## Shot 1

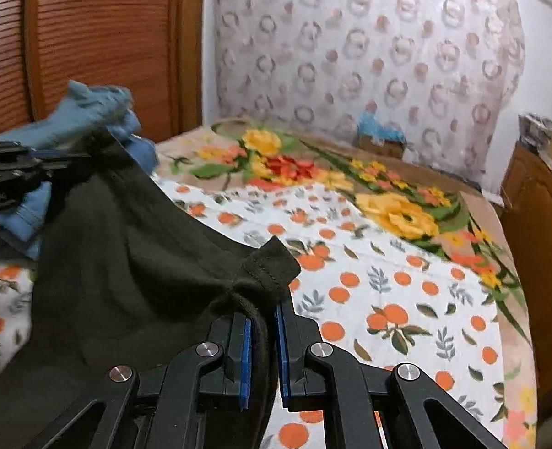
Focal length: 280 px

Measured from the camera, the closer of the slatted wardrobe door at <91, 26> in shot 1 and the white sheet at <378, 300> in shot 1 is the white sheet.
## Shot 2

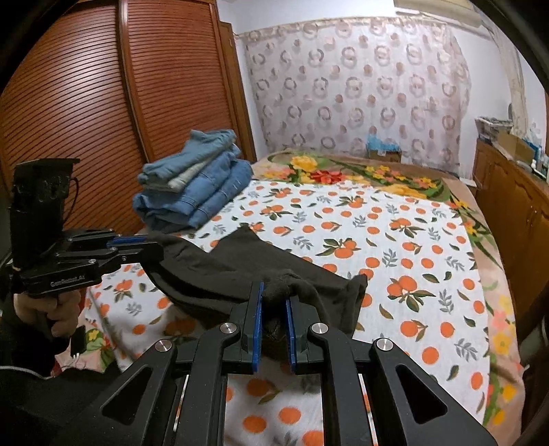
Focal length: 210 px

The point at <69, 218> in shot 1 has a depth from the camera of 18 cm.
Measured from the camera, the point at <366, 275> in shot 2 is 24 cm away.
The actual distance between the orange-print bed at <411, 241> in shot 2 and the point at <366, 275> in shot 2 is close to 11 cm.
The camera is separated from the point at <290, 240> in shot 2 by 33 cm.
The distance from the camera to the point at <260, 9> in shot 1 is 161 cm.
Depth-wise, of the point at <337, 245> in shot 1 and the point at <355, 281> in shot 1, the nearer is the point at <355, 281> in shot 1.
